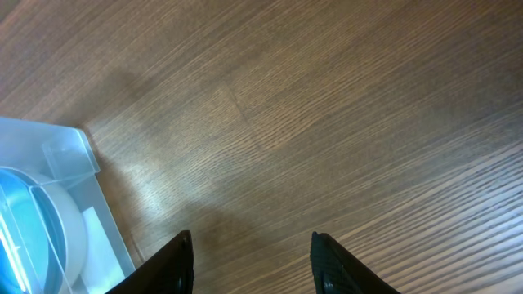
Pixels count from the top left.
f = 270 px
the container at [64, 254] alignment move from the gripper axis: left: 8.8 inches, down: 6.5 inches
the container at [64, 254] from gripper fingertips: 12.4 inches
